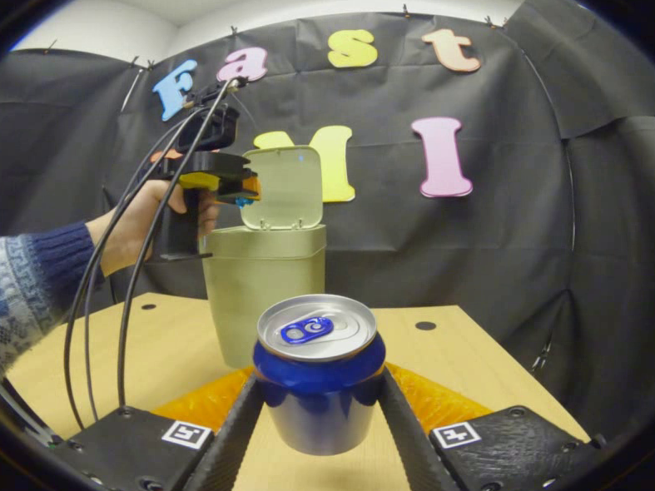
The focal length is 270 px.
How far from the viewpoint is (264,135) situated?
2.837 ft

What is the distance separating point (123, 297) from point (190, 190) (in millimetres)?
1068

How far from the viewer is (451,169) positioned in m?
0.716

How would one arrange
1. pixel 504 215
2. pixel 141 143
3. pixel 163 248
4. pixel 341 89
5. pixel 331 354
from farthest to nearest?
pixel 141 143 → pixel 341 89 → pixel 504 215 → pixel 163 248 → pixel 331 354

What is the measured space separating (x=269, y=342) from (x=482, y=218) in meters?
0.803

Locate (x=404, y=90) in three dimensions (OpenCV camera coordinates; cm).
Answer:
(26.8, -61.2, 75.0)

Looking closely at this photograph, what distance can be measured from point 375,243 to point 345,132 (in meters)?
0.428

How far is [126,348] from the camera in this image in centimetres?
46.0

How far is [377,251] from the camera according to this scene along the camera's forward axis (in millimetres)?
810

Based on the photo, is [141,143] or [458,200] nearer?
[458,200]

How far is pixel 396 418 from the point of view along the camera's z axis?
0.275ft

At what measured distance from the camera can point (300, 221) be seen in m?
0.565

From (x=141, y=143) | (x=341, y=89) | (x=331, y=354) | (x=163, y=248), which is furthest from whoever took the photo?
(x=141, y=143)

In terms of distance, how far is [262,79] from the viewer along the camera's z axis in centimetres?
83.5

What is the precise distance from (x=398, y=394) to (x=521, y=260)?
83.4cm

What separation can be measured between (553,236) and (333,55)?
107.6cm

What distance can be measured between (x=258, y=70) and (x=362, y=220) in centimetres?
81.6

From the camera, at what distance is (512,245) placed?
0.694m

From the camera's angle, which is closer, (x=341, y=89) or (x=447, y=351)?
(x=447, y=351)

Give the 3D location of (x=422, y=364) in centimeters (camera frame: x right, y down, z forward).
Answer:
(18.5, 26.2, 44.8)

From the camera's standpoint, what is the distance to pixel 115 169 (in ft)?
2.810

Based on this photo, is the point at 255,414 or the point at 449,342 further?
the point at 449,342

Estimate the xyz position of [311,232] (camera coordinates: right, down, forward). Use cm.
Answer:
(-2.4, -2.2, 40.6)
